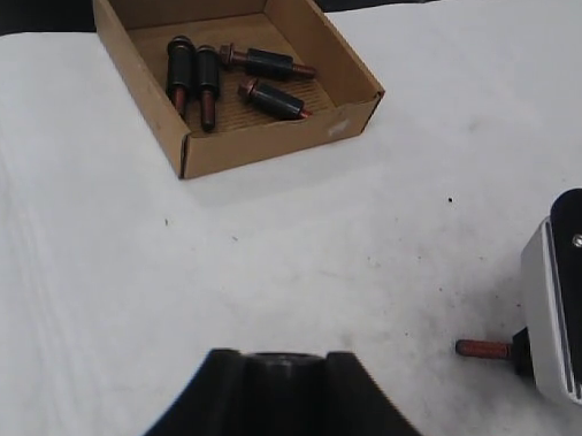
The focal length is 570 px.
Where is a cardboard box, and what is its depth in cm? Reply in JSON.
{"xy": [138, 20], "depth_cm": 43.1}
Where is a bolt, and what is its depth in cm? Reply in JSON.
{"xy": [258, 62], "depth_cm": 42.6}
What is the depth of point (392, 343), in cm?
32.8
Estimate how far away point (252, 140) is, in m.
0.360
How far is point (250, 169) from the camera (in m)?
0.380
